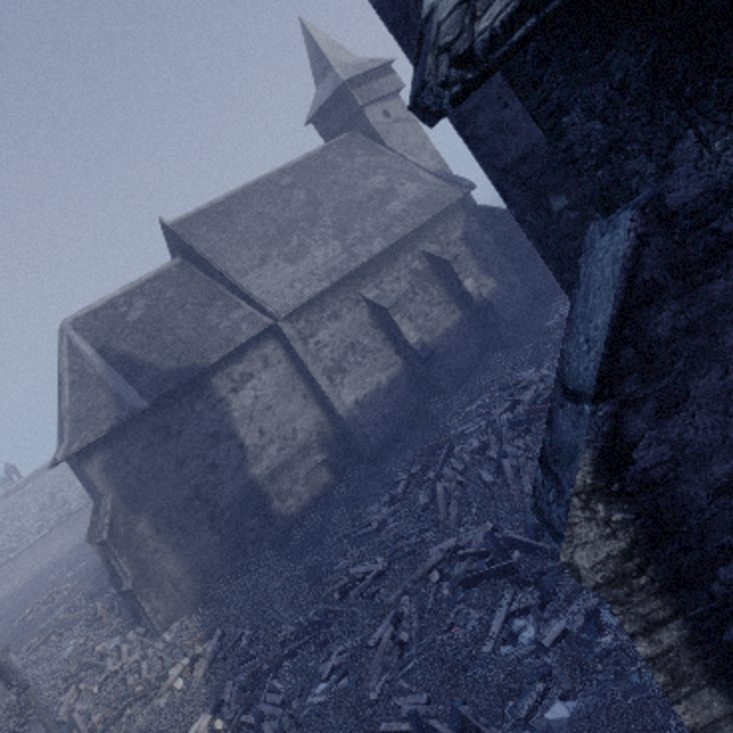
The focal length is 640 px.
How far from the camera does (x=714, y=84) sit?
8.90ft

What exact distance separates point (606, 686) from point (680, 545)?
24.7ft

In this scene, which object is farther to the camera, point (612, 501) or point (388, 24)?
point (388, 24)

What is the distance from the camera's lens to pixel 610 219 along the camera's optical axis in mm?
3273

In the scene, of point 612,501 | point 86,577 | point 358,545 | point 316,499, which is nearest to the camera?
point 612,501

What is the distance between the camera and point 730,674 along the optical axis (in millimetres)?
3412

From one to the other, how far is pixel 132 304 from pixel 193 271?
3.15m

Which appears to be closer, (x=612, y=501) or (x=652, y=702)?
(x=612, y=501)

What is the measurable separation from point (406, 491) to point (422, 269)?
40.4ft

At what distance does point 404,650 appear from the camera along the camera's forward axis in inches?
514

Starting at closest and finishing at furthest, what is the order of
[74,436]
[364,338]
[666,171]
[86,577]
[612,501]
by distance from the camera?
[666,171] → [612,501] → [74,436] → [364,338] → [86,577]

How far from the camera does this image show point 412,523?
17925 millimetres

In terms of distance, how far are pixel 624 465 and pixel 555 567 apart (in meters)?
9.95

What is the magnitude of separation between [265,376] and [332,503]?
5475 millimetres

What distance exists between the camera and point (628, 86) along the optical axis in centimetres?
292

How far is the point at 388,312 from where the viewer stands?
2664 centimetres

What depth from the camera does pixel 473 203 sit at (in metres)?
32.1

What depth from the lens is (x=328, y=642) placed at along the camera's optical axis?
15.1 metres

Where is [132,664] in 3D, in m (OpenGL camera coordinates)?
(-7.62, -9.43, -20.71)

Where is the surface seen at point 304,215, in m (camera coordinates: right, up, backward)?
(-2.97, 7.15, -28.97)

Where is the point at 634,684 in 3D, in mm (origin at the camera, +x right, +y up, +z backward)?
(3450, -4110, -9304)

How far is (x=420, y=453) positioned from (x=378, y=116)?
2016cm
